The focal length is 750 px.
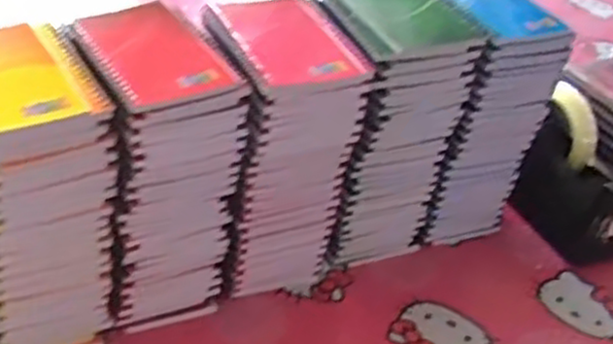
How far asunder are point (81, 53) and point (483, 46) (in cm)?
31.6

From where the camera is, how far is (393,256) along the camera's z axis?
72.4 centimetres

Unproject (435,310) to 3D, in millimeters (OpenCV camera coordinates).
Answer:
(117, 126, 687)

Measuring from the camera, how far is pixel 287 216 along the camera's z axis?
63.1 cm

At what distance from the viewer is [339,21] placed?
2.055 feet

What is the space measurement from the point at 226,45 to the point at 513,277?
361mm

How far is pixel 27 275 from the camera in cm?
53.2

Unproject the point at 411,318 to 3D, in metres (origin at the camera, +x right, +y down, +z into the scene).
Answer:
(0.094, 0.132, 0.677)

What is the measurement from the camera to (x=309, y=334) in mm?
638

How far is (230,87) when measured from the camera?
530 millimetres

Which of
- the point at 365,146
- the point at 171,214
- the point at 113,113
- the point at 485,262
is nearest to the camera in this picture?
the point at 113,113

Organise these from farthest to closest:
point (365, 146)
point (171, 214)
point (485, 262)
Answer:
point (485, 262) → point (365, 146) → point (171, 214)

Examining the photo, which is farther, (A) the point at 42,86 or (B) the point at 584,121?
(B) the point at 584,121

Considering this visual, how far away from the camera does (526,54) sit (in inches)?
25.63

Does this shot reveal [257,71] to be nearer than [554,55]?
Yes

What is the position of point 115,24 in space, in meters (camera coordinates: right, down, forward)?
(-0.155, -0.119, 0.602)

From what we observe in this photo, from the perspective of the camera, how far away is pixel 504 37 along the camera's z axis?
2.067 ft

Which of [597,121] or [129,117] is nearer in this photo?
[129,117]

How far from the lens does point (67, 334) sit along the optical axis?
58.4 cm

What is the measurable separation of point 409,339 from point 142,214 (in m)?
0.26

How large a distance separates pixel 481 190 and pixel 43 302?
1.384ft

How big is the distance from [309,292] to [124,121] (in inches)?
10.60

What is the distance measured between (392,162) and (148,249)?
0.22 metres
